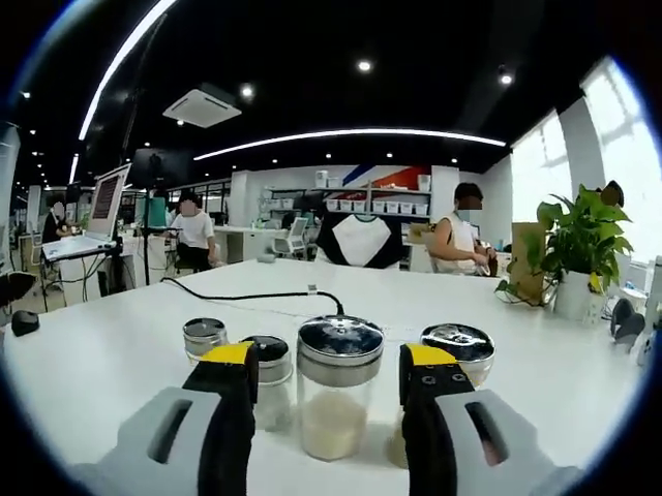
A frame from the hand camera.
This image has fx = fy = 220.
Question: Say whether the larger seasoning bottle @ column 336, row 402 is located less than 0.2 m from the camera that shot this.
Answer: Yep.

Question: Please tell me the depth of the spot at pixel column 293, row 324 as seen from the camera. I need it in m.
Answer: About 0.4 m from the camera.

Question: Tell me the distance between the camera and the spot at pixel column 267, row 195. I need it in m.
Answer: It's about 5.5 m away.

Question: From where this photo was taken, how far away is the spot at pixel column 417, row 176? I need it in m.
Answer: Depth: 4.6 m.

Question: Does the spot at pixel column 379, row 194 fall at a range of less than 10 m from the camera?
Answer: Yep.

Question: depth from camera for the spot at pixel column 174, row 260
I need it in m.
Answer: 1.8 m.

